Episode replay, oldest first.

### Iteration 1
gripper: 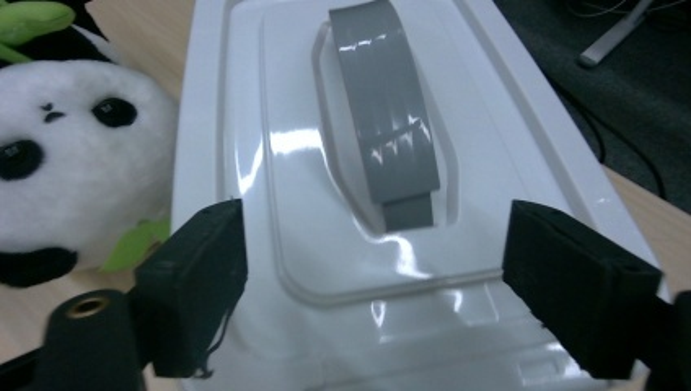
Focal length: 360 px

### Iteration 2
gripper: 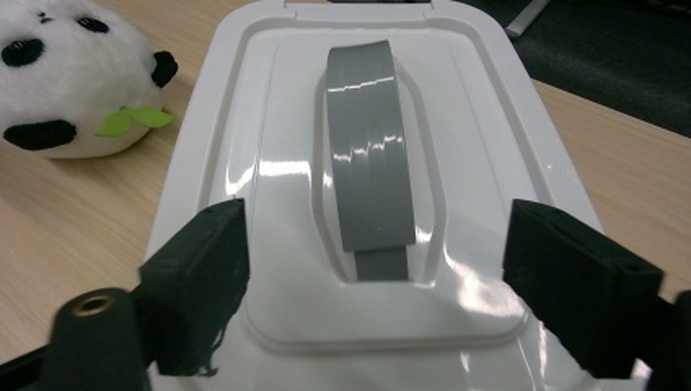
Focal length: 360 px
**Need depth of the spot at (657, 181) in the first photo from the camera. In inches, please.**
43.6

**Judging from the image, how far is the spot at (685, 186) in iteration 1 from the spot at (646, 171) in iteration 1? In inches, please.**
4.6

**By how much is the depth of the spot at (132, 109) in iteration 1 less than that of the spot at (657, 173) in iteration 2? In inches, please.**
4.5

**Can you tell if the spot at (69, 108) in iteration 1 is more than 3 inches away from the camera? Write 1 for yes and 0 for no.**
1

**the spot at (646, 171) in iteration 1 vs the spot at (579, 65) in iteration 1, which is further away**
spot at (579, 65) in iteration 1

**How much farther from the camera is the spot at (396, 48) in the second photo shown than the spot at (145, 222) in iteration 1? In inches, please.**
4.1

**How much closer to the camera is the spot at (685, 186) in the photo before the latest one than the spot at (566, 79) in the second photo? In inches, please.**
11.3

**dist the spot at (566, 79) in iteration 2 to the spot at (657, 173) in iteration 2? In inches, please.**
51.0

